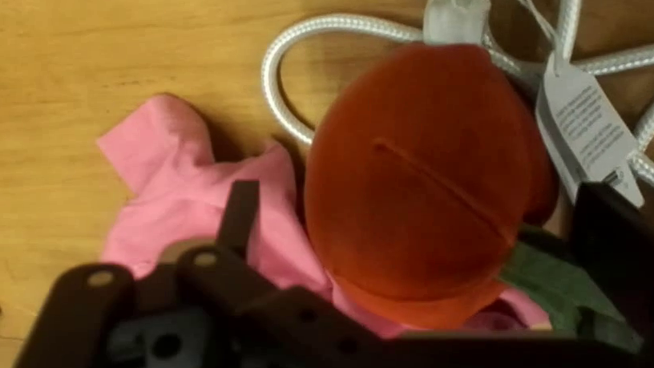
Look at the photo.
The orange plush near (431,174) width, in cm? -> About 7.2 centimeters across.
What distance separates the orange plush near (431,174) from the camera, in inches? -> The depth is 6.0 inches.
